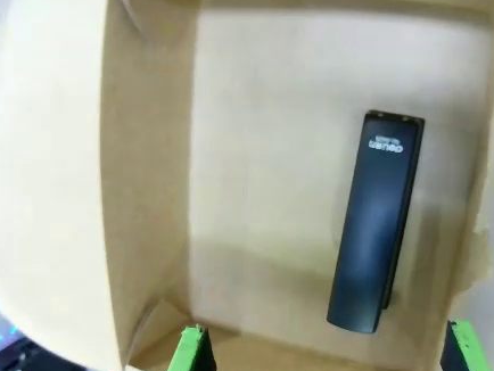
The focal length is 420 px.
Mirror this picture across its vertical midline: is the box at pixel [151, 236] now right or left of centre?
Right.
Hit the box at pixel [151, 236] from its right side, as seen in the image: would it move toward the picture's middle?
No.
